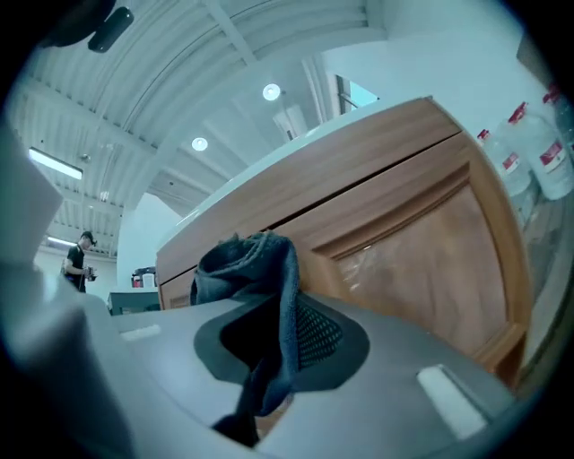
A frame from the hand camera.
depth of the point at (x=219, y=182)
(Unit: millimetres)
~6853 mm.

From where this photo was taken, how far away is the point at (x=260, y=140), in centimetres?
~541.4 cm.

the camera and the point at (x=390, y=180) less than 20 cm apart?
Yes.

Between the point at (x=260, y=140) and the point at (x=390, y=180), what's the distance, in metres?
~6.629 m.

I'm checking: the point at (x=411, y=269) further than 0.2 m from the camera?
No.

